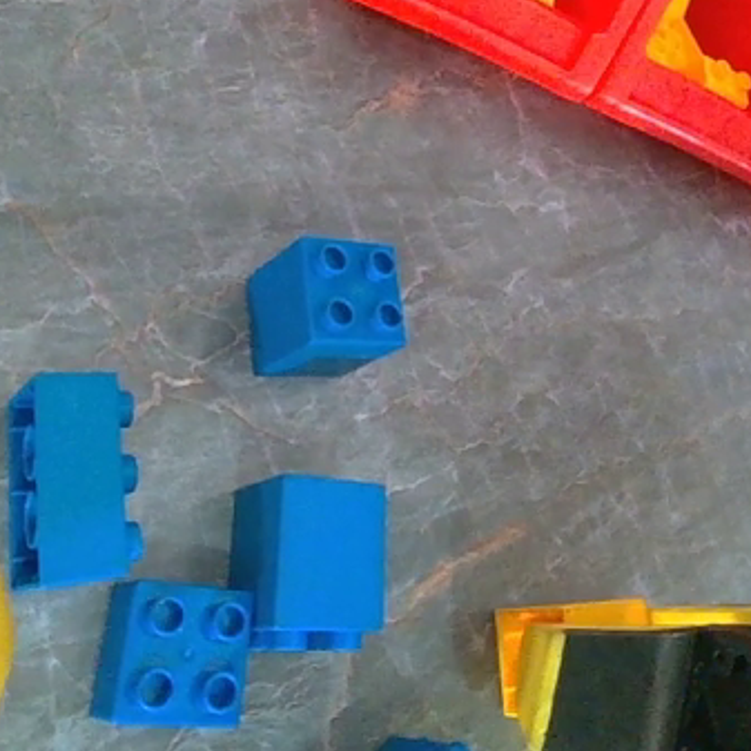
**In image coordinates where x increases rightward, what sign, positive or negative, does the horizontal displacement from the blue brick at (172, 665) to the blue lego at (326, 301) have?**
positive

**If columns are counted from the image's left edge, is the blue brick at (172, 665)'s column number minus the blue lego at (326, 301)'s negative or positive?**
negative

